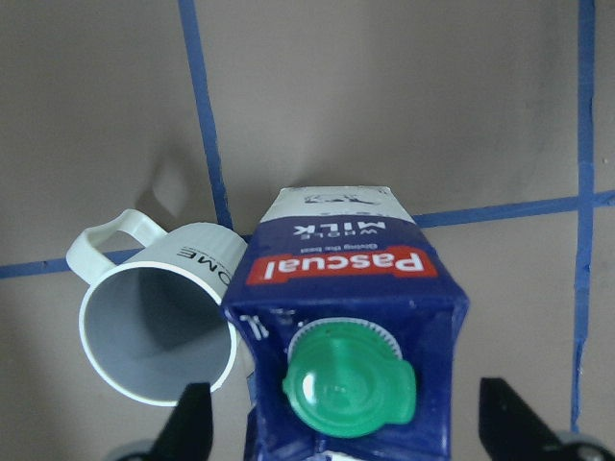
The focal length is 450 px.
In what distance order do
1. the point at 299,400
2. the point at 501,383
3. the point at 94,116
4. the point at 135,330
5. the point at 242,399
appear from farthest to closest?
the point at 242,399, the point at 94,116, the point at 135,330, the point at 501,383, the point at 299,400

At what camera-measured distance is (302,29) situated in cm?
27.7

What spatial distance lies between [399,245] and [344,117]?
15.1cm

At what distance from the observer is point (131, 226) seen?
0.949ft

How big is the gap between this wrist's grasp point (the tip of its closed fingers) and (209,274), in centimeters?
10.3

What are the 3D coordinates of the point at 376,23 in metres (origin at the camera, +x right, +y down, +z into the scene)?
(0.041, -0.127, 0.274)

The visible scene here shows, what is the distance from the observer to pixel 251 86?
28.7 cm

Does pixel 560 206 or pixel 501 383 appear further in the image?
pixel 560 206

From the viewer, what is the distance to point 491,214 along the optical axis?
0.302 meters

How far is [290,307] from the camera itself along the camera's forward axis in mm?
123

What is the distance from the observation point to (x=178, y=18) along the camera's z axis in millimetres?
278

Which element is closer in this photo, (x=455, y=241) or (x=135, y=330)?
(x=135, y=330)

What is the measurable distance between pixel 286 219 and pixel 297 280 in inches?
2.94

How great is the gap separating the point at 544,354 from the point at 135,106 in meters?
0.336

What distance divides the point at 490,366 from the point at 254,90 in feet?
0.850

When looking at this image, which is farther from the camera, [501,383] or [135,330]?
[135,330]

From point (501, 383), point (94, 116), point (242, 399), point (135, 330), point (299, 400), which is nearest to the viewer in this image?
point (299, 400)

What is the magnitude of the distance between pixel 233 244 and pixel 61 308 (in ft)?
0.497

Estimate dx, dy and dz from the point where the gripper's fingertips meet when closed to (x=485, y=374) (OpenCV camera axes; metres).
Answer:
(0.120, 0.050, 0.173)

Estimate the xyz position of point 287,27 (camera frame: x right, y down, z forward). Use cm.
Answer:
(-1.3, -12.6, 27.7)

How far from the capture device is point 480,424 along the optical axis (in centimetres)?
14.6

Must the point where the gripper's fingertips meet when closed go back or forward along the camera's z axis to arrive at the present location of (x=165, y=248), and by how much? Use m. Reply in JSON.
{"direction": "forward", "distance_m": 0.089}

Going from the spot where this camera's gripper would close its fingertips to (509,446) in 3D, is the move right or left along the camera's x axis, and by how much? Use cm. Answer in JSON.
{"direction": "right", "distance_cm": 4.4}

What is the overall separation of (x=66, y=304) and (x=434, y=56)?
312 millimetres

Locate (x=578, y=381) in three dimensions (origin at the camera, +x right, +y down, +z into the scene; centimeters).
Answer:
(20.1, 11.3, 33.2)

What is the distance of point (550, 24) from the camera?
0.885 ft

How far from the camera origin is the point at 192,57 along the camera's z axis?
284 mm
